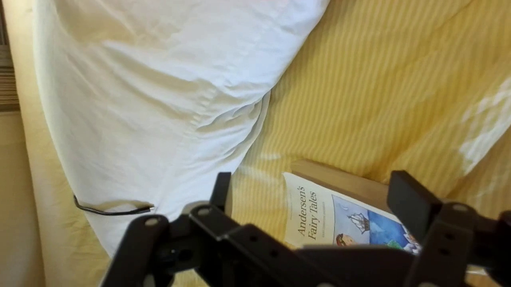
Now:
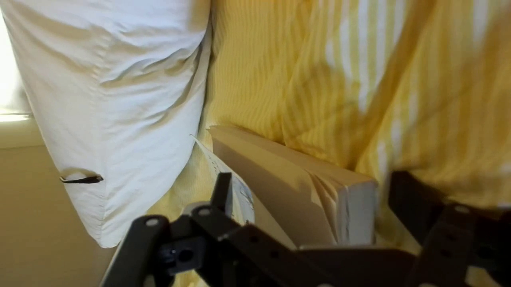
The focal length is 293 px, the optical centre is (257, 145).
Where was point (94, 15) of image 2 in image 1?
[211, 73]
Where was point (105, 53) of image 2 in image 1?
[209, 103]
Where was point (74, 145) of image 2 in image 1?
[137, 180]
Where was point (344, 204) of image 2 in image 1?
hidden
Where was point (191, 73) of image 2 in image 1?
[259, 113]
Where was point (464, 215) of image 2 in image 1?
on the gripper
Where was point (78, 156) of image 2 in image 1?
[137, 190]
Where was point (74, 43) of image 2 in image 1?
[179, 93]
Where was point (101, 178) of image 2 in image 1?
[153, 208]
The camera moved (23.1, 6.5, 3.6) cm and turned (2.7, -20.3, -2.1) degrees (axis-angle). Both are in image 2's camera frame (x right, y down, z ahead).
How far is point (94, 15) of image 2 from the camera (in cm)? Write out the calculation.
Same point in image 1: (211, 73)
Lens distortion: small
With the camera's turn undone = (211, 73) rotated by (-2.7, 20.3, 2.1) degrees = (318, 87)
Disparity in x = 318 - 94 = 224 px
Pixels from centre = 318 - 257 = 61 px
Depth = (focal length * move right - pixels from centre * move ahead) / disparity = (293 * 23.1 - 61 * 3.6) / 224 = (6768.3 - 219.6) / 224 = 6548.7 / 224 = 29.2 cm
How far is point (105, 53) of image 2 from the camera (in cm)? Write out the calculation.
Same point in image 1: (209, 103)
Lens distortion: small
With the camera's turn undone = (209, 103) rotated by (-2.7, 20.3, 2.1) degrees = (315, 117)
Disparity in x = 315 - 105 = 210 px
Pixels from centre = 315 - 257 = 58 px
Depth = (focal length * move right - pixels from centre * move ahead) / disparity = (293 * 23.1 - 58 * 3.6) / 210 = (6768.3 - 208.8) / 210 = 6559.5 / 210 = 31.2 cm
